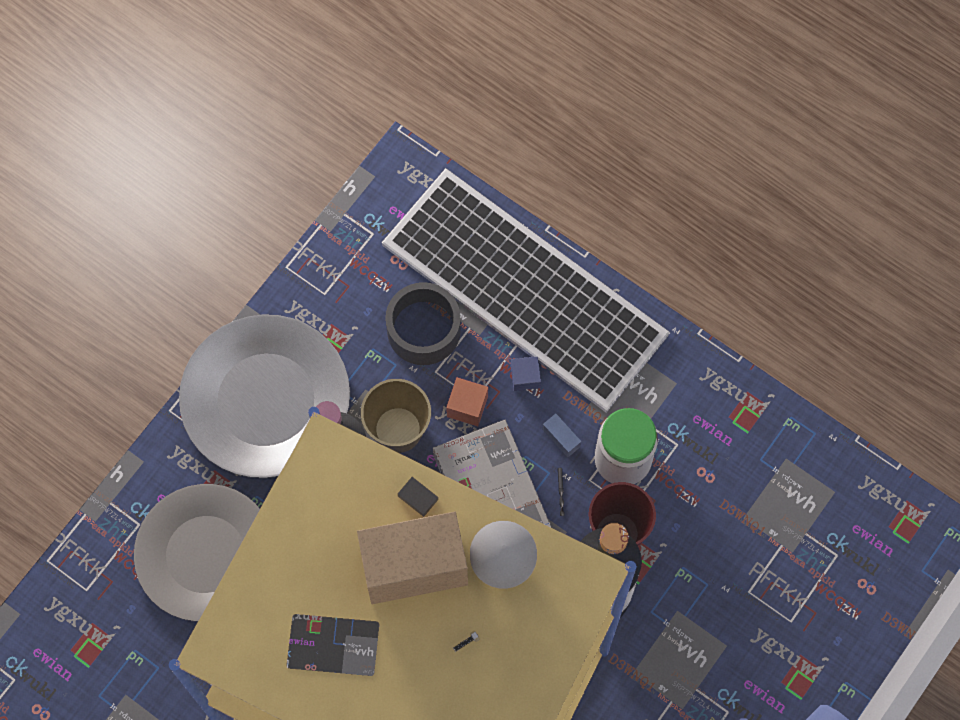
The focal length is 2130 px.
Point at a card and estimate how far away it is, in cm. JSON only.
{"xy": [333, 645], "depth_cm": 208.3}
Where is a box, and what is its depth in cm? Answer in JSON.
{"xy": [413, 557], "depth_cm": 203.1}
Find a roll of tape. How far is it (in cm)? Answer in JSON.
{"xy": [417, 296], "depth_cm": 266.9}
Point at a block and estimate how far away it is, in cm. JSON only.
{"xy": [417, 496], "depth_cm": 211.8}
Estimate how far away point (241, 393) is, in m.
2.648
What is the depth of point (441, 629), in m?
2.089
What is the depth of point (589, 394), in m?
2.638
